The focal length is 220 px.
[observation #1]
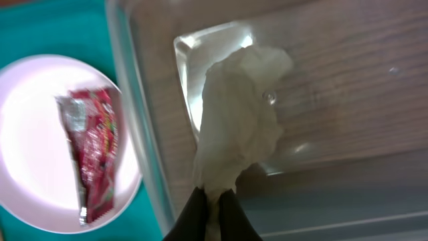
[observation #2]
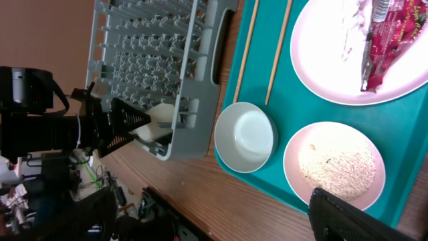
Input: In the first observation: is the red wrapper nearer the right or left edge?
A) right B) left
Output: B
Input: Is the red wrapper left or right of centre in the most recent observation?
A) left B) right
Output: B
